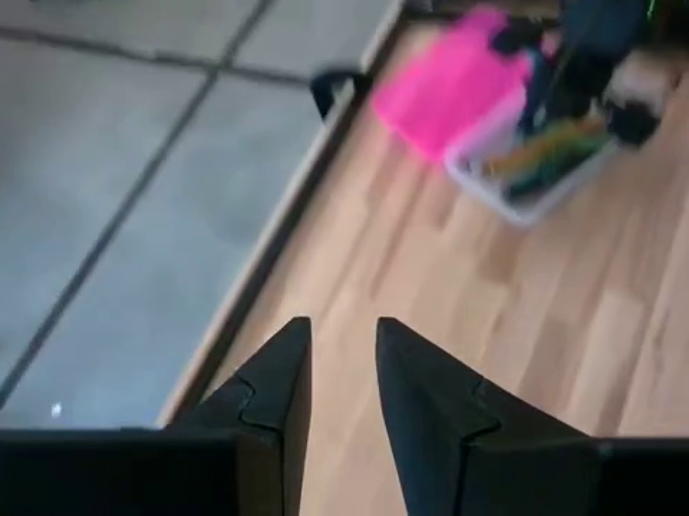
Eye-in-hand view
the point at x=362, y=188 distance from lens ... 0.63 meters
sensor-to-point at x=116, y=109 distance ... 2.21 meters
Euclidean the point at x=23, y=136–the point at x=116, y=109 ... 0.59 meters
